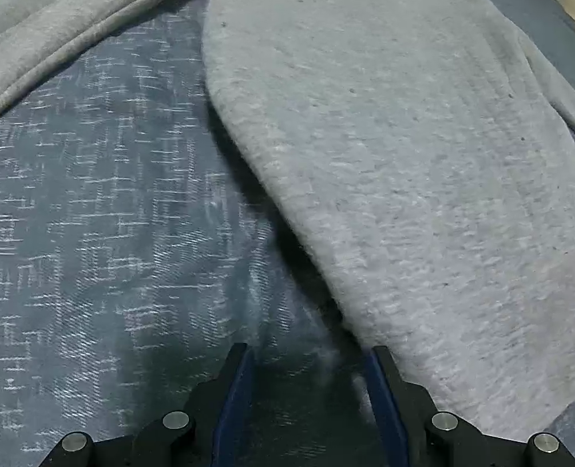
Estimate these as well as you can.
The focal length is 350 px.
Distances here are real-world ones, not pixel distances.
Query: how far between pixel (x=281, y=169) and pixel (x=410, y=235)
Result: 2.9 inches
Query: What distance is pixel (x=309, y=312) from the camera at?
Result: 6.3 inches
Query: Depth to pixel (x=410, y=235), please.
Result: 6.9 inches
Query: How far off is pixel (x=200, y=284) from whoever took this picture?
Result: 6.1 inches
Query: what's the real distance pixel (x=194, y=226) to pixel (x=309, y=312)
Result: 2.7 inches
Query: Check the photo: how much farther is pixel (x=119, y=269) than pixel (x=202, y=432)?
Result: 2.9 inches
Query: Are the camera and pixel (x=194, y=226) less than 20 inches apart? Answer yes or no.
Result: yes
